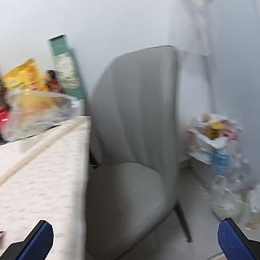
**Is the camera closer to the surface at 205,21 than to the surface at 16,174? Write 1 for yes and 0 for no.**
0

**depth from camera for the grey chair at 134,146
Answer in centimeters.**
88.0 cm

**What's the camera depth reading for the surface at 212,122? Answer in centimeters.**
113.6 cm

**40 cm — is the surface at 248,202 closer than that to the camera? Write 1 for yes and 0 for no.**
0

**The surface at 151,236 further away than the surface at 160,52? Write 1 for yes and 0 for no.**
1

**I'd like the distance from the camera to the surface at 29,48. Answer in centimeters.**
98.1 cm

